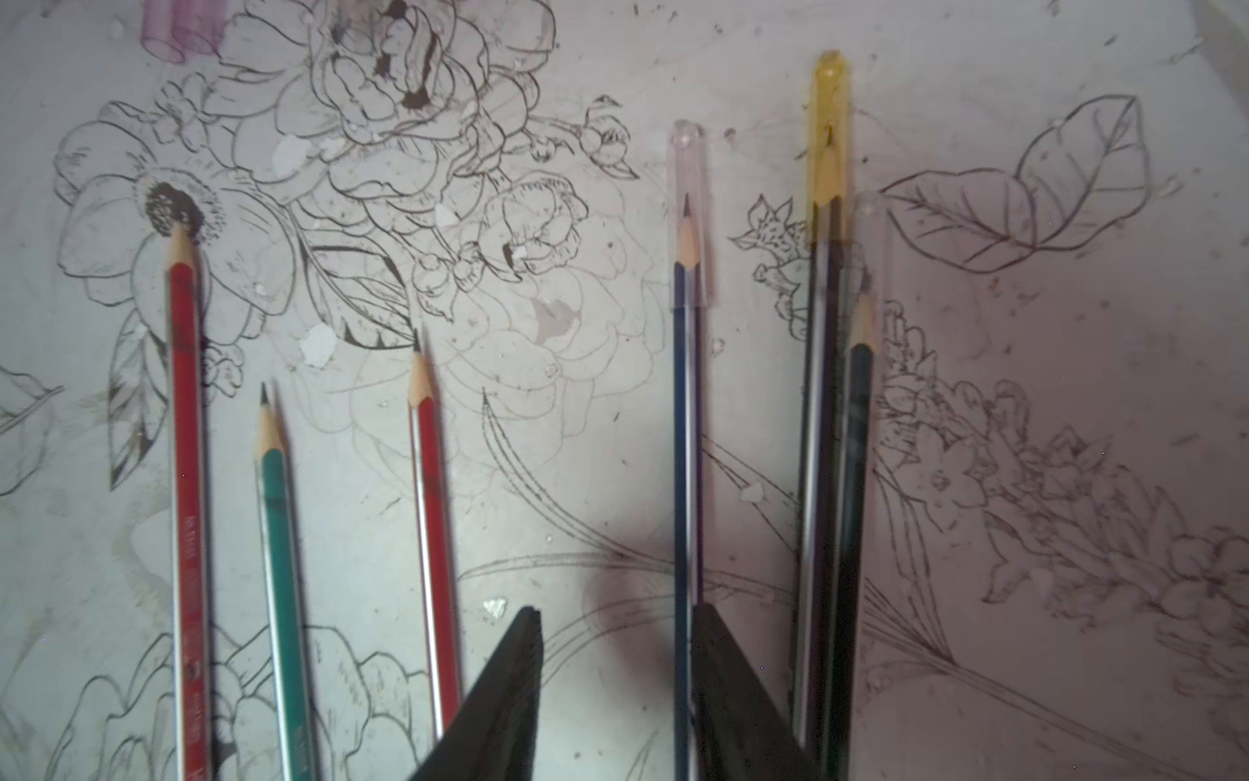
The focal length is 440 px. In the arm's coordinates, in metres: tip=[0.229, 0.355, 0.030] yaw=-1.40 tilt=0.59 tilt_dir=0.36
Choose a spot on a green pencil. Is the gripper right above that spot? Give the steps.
Green pencil: at (270, 451)
Where the gripper would land: (625, 599)
Offset right in the image ≈ -0.101 m
Offset up in the image ≈ 0.034 m
Image right, in the arm's axes = (cos(yaw), sin(yaw)) = (cos(-1.40), sin(-1.40)) = (0.170, -0.985)
Image up, in the arm's axes = (-sin(yaw), cos(yaw)) = (0.985, 0.170)
Move = offset right · image right + offset up · image up = -0.101 · (0.170, -0.985) + 0.034 · (0.985, 0.170) = (0.016, 0.105) m
Target = tip + move = (0.229, 0.355) + (0.016, 0.105) = (0.245, 0.460) m
Length of the move = √(0.016² + 0.105²) = 0.106 m
Lined up (within 0.02 m)? 0.106 ≥ 0.02, so no
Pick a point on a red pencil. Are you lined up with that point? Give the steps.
Red pencil: at (192, 673)
Where the gripper would land: (625, 599)
Offset right in the image ≈ -0.122 m
Offset up in the image ≈ -0.024 m
Image right, in the arm's axes = (cos(yaw), sin(yaw)) = (cos(-1.40), sin(-1.40)) = (0.170, -0.985)
Image up, in the arm's axes = (-sin(yaw), cos(yaw)) = (0.985, 0.170)
Move = offset right · image right + offset up · image up = -0.122 · (0.170, -0.985) + (-0.024) · (0.985, 0.170) = (-0.044, 0.116) m
Target = tip + move = (0.229, 0.355) + (-0.044, 0.116) = (0.185, 0.471) m
Length of the move = √((-0.044)² + 0.116²) = 0.124 m
Lined up (within 0.02 m)? 0.124 ≥ 0.02, so no
